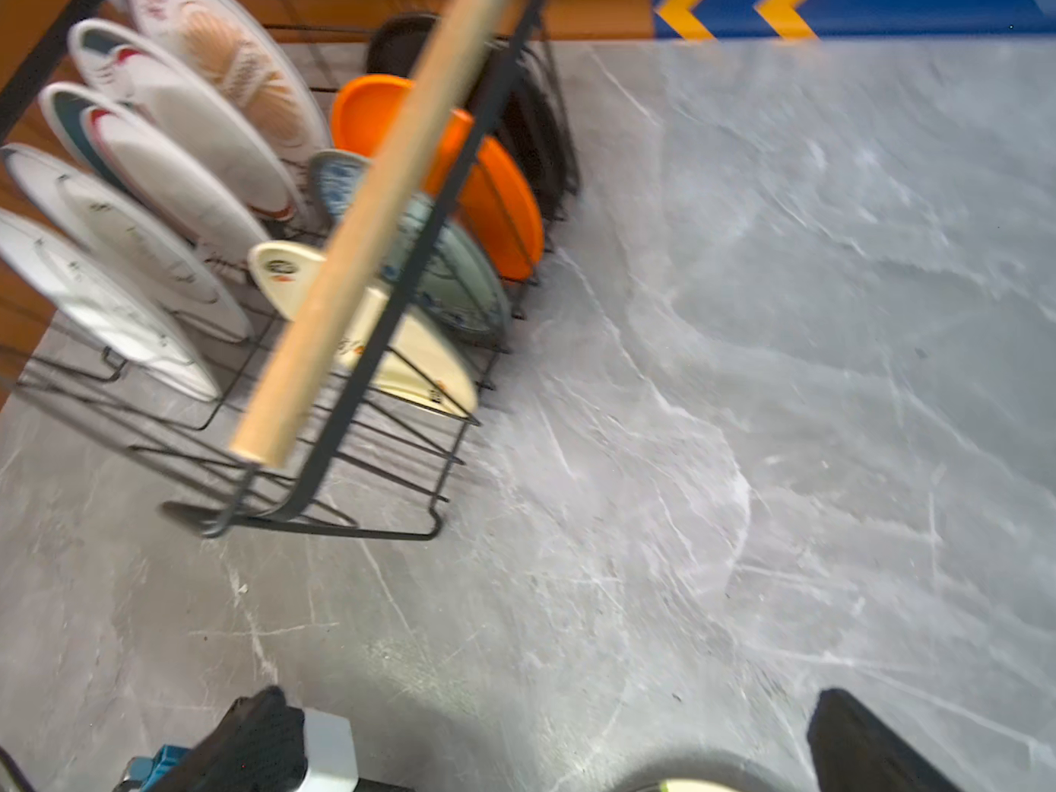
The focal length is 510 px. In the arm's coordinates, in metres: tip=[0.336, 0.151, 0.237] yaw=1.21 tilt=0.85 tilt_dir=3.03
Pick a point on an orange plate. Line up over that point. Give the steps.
Orange plate: at (496, 198)
Spot straight below the gripper: (660, 650)
Gap right in the picture ≈ -0.064 m
Gap up in the picture ≈ 0.225 m
Picture right, in the arm's axes = (cos(yaw), sin(yaw)) = (cos(1.21), sin(1.21)) = (0.353, 0.936)
Picture up, in the arm's axes = (-sin(yaw), cos(yaw)) = (-0.936, 0.353)
Move = gap right × picture right + gap up × picture up = -0.064 × (0.353, 0.936) + 0.225 × (-0.936, 0.353) = (-0.233, 0.020) m
Target = tip + move = (0.336, 0.151) + (-0.233, 0.020) = (0.103, 0.171) m
Length of the move = √((-0.233)² + 0.020²) = 0.234 m
Lined up already (within 0.02 m)? 0.234 ≥ 0.02, so no
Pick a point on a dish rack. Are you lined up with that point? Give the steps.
Dish rack: at (365, 473)
Spot straight below the gripper: (660, 650)
Gap right in the picture ≈ -0.214 m
Gap up in the picture ≈ 0.116 m
Picture right, in the arm's axes = (cos(yaw), sin(yaw)) = (cos(1.21), sin(1.21)) = (0.353, 0.936)
Picture up, in the arm's axes = (-sin(yaw), cos(yaw)) = (-0.936, 0.353)
Move = gap right × picture right + gap up × picture up = -0.214 × (0.353, 0.936) + 0.116 × (-0.936, 0.353) = (-0.184, -0.159) m
Target = tip + move = (0.336, 0.151) + (-0.184, -0.159) = (0.152, -0.008) m
Length of the move = √((-0.184)² + (-0.159)²) = 0.243 m
Lined up (within 0.02 m)? 0.243 ≥ 0.02, so no
